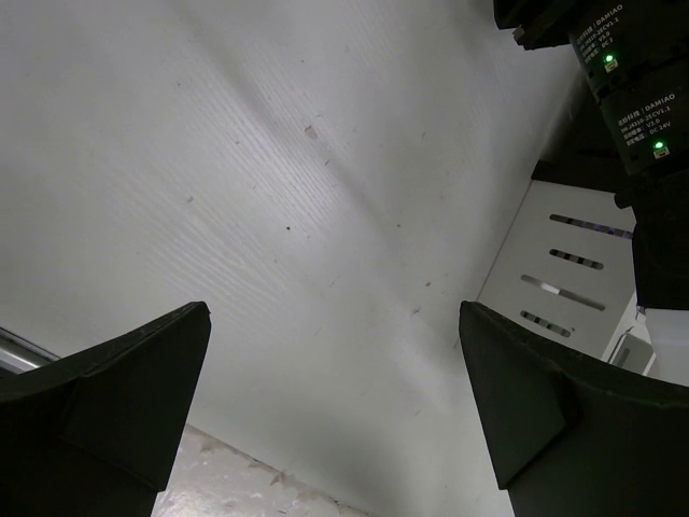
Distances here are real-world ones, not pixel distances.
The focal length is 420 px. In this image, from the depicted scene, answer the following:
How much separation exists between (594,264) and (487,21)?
0.706 feet

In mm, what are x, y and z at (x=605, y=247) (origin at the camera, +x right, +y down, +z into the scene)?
(213, -14, 345)

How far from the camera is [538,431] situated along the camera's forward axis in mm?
89

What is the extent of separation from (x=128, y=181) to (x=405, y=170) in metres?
0.194

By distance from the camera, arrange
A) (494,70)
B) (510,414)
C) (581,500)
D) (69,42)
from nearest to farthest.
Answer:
(581,500), (510,414), (69,42), (494,70)

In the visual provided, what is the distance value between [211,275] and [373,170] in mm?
137

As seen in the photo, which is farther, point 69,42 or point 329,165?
point 329,165

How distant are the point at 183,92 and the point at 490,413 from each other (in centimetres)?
21.9

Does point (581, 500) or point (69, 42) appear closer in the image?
point (581, 500)

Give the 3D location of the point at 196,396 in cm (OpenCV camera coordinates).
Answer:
(-10.5, 9.2, 29.1)

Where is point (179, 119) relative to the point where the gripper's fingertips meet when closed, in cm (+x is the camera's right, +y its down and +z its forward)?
(-8.8, -9.7, 8.3)

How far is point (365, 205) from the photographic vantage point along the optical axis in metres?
0.318

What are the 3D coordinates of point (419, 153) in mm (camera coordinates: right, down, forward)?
(56, -87, 330)

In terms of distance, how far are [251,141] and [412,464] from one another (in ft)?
1.239

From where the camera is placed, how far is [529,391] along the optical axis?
93 millimetres

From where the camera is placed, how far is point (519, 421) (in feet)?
0.323

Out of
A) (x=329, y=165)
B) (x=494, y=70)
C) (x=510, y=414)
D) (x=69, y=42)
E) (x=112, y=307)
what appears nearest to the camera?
(x=510, y=414)

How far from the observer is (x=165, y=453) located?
0.382ft

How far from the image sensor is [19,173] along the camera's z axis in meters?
0.203

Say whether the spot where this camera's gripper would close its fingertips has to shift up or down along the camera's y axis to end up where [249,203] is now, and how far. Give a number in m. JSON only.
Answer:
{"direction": "up", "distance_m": 0.055}

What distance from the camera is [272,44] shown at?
0.247m

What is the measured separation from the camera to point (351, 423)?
384mm

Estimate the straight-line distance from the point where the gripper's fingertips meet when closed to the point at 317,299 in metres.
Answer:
0.173

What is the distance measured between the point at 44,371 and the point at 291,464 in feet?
1.017

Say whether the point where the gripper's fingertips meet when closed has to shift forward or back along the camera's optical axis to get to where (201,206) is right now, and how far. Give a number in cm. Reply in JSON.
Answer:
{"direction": "forward", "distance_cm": 10.5}

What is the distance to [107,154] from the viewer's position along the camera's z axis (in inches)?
8.65

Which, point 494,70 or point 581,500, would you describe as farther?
point 494,70
